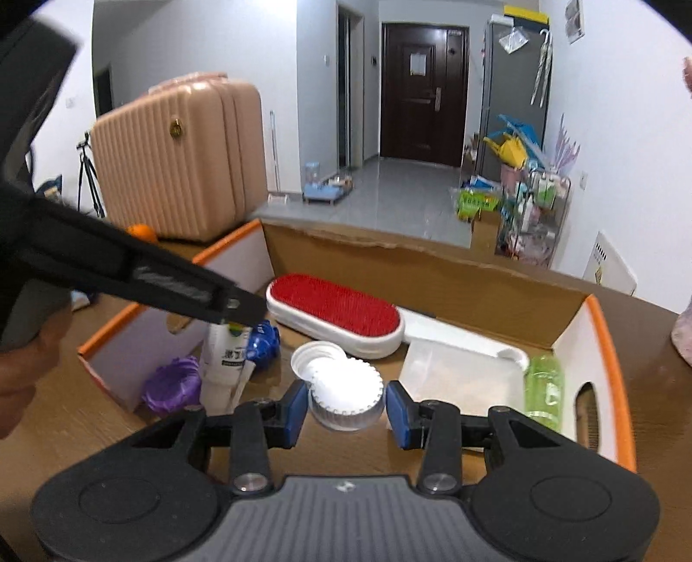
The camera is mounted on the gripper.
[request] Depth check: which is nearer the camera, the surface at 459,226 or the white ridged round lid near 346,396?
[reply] the white ridged round lid near 346,396
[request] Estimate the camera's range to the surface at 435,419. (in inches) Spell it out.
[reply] four inches
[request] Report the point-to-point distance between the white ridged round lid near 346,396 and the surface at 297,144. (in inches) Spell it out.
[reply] one hundred eight inches
